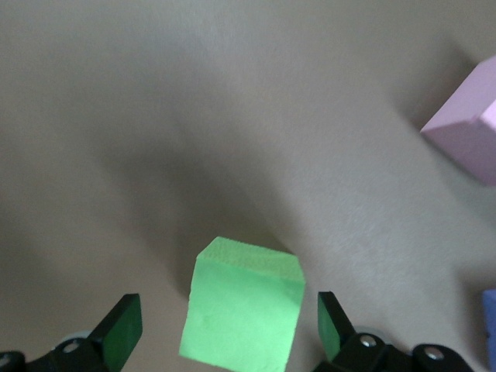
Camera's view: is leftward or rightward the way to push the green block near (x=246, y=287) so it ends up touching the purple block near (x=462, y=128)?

rightward

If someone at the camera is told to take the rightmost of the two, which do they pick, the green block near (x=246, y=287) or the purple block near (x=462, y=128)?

the purple block

